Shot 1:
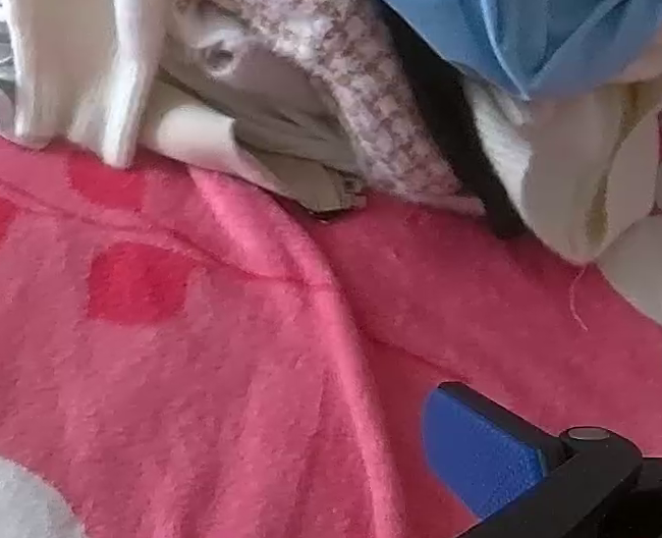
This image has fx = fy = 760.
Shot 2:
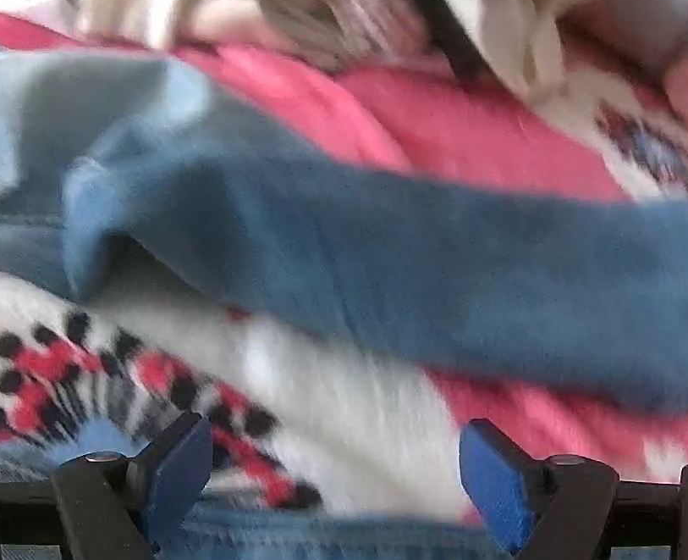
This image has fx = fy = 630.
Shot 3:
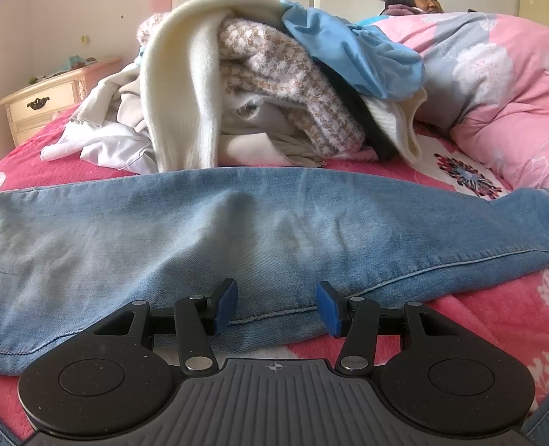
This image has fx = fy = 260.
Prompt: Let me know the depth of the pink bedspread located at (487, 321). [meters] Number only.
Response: 0.132

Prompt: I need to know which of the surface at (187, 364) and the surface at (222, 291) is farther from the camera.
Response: surface at (222, 291)

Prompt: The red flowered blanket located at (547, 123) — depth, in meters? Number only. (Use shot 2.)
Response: 0.429

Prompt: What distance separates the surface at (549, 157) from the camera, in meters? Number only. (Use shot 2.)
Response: 0.390

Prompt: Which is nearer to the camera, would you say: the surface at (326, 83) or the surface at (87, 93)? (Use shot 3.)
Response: surface at (326, 83)

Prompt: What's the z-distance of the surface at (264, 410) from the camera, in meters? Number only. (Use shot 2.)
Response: 0.205

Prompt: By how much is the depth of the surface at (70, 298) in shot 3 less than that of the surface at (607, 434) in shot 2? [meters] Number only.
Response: 0.110

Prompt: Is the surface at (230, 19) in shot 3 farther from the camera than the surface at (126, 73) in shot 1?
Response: Nope.

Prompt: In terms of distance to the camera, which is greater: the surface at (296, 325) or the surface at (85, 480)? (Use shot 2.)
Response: surface at (296, 325)

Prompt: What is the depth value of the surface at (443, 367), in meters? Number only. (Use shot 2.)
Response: 0.236

